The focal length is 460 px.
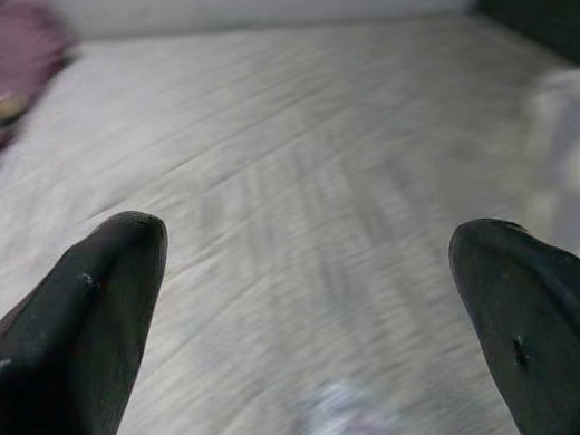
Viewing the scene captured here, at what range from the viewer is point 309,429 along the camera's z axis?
41.0cm

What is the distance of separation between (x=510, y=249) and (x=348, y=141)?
0.758m

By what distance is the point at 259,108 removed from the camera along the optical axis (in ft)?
3.058

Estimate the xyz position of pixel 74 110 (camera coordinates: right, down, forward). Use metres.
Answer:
(-0.458, -0.226, 0.948)

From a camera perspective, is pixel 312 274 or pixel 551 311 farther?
pixel 312 274

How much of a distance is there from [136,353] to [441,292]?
49.7 centimetres

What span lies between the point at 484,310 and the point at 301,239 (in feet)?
1.725

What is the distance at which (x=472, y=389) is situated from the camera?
1.435 ft

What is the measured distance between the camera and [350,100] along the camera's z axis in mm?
953

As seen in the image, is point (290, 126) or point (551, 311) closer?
point (551, 311)

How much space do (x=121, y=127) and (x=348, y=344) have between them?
0.642 meters

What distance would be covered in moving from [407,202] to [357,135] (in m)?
0.214

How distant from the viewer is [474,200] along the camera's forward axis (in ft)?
2.228

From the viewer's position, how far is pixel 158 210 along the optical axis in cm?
67.3

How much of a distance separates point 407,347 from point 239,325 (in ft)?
0.598

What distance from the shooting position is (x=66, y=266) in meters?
0.072

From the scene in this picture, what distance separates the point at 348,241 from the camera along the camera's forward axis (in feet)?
1.999

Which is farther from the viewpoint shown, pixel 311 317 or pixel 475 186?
pixel 475 186

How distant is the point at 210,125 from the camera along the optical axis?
0.880 m

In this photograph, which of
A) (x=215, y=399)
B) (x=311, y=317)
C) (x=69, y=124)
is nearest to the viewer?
(x=215, y=399)

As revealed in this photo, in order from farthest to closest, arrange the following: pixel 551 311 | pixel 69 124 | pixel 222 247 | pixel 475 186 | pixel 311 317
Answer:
pixel 69 124 → pixel 475 186 → pixel 222 247 → pixel 311 317 → pixel 551 311

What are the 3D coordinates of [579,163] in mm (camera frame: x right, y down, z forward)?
(349, -65, 546)

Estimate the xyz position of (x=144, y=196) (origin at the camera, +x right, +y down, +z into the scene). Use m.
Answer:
(-0.227, -0.031, 0.702)
